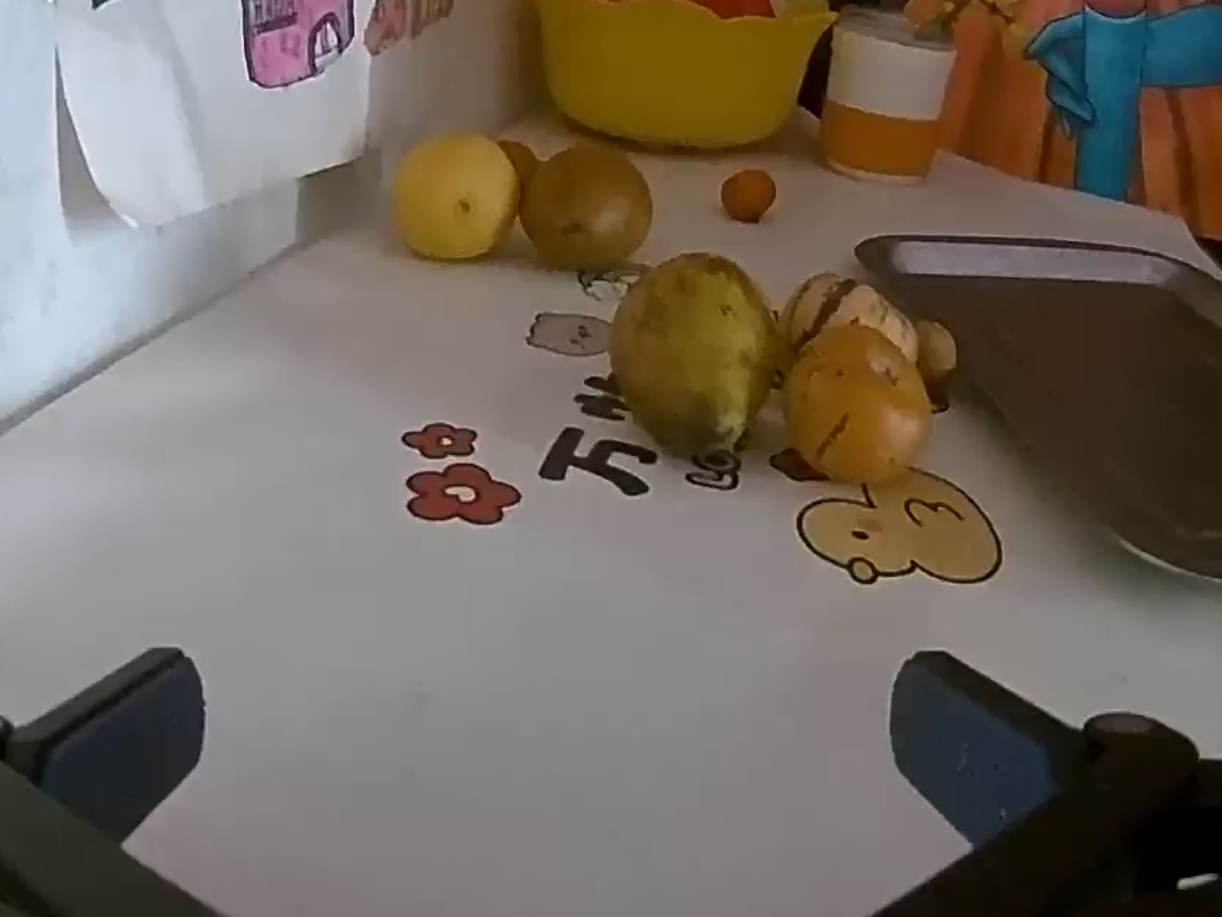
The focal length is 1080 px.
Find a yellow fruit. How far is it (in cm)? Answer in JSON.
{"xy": [452, 192], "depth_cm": 43.4}
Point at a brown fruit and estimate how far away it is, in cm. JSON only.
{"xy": [581, 199], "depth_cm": 43.7}
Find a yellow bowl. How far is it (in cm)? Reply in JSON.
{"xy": [654, 69], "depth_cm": 62.1}
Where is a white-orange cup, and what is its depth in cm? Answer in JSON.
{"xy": [888, 74], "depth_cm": 63.4}
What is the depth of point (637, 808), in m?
0.20
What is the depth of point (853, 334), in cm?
31.4
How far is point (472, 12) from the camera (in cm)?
59.5
